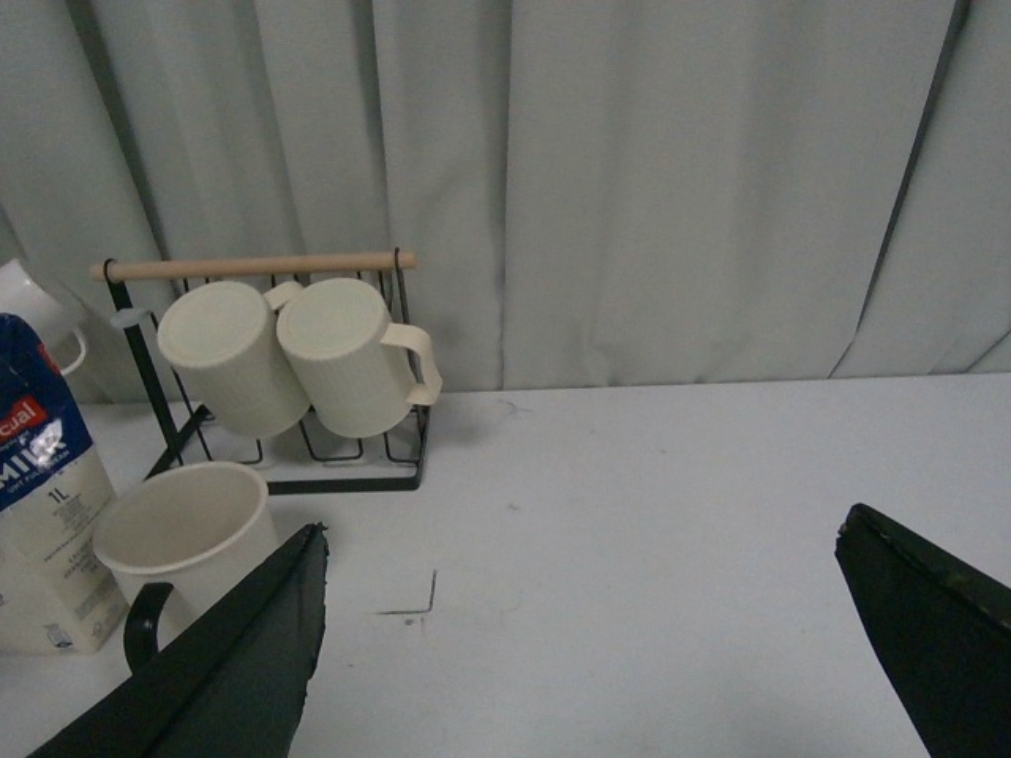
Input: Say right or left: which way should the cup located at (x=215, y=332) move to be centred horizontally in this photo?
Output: Right
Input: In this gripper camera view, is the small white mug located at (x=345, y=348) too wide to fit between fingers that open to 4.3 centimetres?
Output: Yes
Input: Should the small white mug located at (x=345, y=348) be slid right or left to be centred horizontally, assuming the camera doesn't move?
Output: Right
